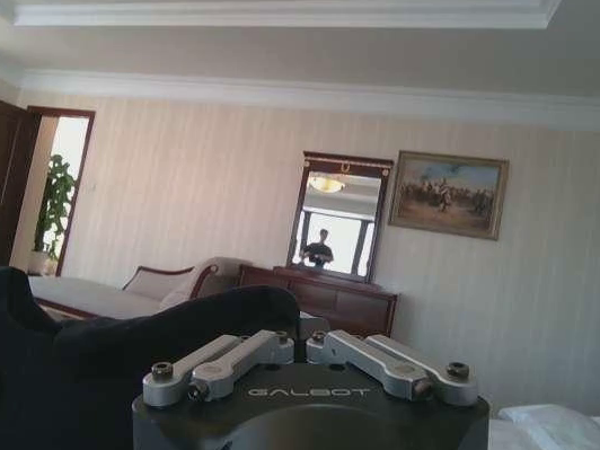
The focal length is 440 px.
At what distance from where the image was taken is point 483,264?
3383 mm

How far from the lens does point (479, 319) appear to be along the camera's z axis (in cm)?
334.5

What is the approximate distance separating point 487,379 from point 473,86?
2.166m

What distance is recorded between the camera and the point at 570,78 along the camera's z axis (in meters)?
3.055

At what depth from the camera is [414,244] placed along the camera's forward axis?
3.523 m

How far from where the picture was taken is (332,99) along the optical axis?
381.9 centimetres

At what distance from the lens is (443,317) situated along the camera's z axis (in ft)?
11.186

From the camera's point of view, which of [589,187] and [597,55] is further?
[589,187]

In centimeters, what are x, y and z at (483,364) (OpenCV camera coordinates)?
(133.1, 102.0, 329.4)

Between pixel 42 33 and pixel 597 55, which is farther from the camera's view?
pixel 42 33

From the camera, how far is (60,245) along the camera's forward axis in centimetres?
447.7

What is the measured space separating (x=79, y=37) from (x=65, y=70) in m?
1.085

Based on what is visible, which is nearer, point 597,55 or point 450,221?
point 597,55

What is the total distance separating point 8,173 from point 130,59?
1.901 metres

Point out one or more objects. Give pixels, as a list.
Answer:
- shirt [18, 389]

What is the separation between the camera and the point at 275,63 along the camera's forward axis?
3551 millimetres

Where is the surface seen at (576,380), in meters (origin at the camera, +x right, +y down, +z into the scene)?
(1.904, 1.074, 3.149)

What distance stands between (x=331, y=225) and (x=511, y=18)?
1.864 metres
